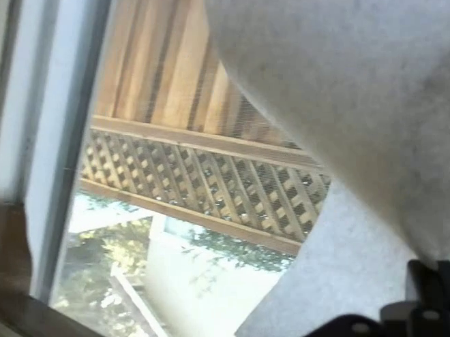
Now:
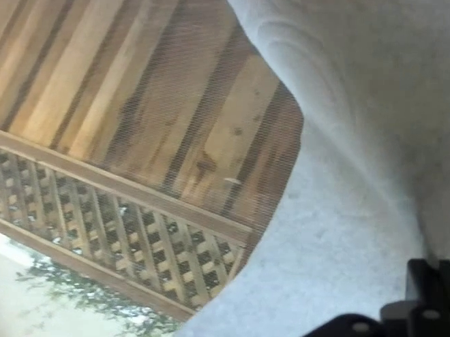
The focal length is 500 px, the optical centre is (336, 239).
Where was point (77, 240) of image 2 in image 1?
[225, 208]
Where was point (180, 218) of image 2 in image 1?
[312, 169]
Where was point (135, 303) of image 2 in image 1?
[285, 257]
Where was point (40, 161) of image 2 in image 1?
[181, 143]
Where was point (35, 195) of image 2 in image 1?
[182, 175]
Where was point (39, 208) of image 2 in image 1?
[188, 186]
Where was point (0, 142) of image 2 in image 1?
[146, 134]
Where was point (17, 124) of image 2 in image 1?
[157, 113]
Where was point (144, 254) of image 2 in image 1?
[285, 210]
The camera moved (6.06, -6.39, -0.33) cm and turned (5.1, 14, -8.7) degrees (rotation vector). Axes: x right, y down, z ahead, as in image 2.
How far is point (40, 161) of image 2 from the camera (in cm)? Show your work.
In image 1: (181, 143)
Lens distortion: small
Without the rotation = (181, 143) rotated by (-5.1, -14, 8.7) degrees = (53, 146)
Disparity in y = 146 − 161 = -15 px
Pixels from centre = 146 − 239 = -93 px
Depth = (focal length × move down − pixels from centre × move ahead) / disparity = (500 × (-6.39) − (-93) × (-0.33)) / (-15) = (-3195 − 30.69) / (-15) = -3225.69 / (-15) = 215.0 cm
